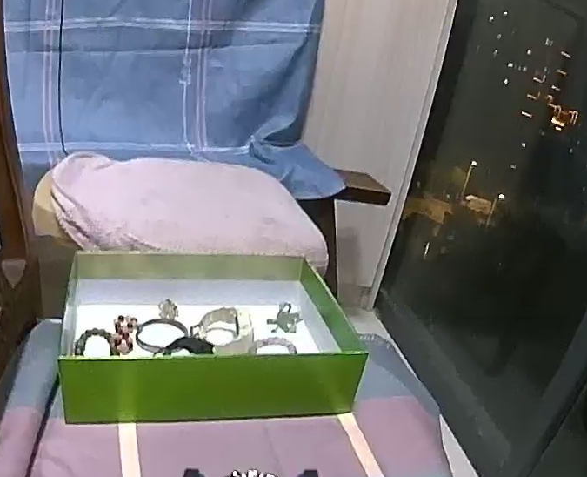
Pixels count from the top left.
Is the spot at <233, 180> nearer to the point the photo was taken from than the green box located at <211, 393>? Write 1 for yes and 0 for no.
0
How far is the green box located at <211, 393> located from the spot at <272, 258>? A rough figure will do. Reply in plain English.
roughly 23 cm
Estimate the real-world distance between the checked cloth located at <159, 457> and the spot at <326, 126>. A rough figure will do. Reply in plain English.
Roughly 109 cm in a straight line.
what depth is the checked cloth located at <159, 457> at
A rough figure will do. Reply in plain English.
Roughly 40 cm.
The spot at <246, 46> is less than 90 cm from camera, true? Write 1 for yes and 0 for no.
0
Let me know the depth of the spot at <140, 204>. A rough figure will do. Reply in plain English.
The spot at <140, 204> sits about 70 cm away.
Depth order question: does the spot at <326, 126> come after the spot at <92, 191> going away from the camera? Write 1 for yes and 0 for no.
1
